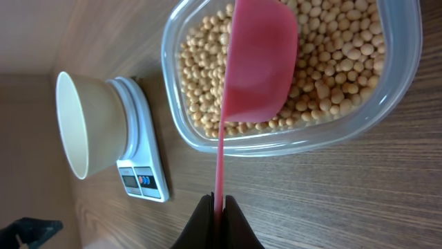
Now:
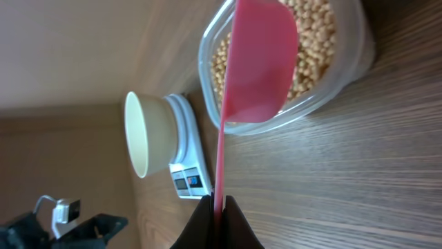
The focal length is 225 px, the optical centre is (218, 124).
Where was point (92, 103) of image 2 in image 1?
[10, 72]
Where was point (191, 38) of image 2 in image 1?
[146, 10]
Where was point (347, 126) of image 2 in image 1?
[336, 148]
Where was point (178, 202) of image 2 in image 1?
[127, 199]
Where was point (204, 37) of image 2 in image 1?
[171, 19]
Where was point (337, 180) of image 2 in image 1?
[318, 203]
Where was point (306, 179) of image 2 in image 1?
[281, 197]
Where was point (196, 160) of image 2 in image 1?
[150, 159]
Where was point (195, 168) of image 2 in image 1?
[149, 168]
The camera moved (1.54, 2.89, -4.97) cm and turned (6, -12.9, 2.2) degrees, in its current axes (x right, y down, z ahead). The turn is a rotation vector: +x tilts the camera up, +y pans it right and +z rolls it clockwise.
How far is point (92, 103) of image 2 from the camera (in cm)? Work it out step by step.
Same point in image 1: (10, 72)
Lens distortion: small
With the camera's turn undone = (10, 72) rotated by (-6, 12.9, -2.2) degrees = (90, 108)
Shift in y = 108 - 103 = 5 px, too small to triangulate
Depth by eye ≈ 109.0 cm
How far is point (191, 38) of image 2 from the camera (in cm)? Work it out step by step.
Same point in image 1: (146, 10)
Lens distortion: small
With the camera's turn undone = (146, 10) rotated by (-6, 12.9, -2.2) degrees = (197, 44)
Shift in x = 197 - 191 = 6 px, too small to triangulate
Depth by eye ≈ 41.6 cm
